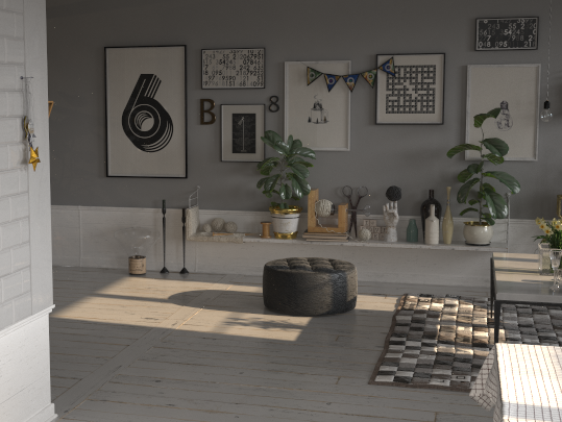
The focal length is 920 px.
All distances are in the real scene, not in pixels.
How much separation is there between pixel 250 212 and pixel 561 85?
285cm

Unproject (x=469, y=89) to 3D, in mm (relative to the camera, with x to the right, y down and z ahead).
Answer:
(1580, -1031, 7983)

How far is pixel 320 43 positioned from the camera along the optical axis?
8.20 metres

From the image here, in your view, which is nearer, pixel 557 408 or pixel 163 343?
pixel 557 408

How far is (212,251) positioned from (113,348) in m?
2.71

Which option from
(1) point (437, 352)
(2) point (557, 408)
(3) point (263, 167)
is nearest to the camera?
(2) point (557, 408)

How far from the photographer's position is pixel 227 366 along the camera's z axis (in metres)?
5.66

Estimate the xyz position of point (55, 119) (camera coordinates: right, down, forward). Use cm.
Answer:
(-219, -89, 879)

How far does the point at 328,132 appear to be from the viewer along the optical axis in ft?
27.1

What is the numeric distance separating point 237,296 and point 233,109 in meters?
1.80

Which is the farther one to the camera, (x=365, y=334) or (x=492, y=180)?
(x=492, y=180)

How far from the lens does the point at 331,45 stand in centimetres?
819

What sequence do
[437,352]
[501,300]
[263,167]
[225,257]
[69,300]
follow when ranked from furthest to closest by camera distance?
[225,257] → [263,167] → [69,300] → [437,352] → [501,300]

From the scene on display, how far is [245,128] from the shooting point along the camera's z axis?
8405 mm

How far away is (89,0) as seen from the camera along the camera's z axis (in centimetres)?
858

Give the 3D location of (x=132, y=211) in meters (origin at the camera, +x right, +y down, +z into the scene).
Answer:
(-1.42, 0.00, 8.73)

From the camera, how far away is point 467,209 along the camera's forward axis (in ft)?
25.9

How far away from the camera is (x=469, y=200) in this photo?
8.02 meters

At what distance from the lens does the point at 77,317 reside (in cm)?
684

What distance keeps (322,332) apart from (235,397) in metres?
1.54

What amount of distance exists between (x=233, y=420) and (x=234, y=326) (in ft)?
6.34

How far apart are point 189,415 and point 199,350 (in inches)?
48.6

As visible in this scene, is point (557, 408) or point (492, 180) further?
point (492, 180)
